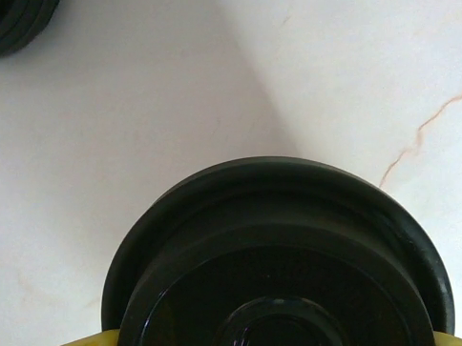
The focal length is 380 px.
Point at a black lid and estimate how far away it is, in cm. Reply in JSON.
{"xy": [282, 289], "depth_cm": 8.5}
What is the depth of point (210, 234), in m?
0.080
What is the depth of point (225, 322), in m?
0.088
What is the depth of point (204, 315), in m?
0.087
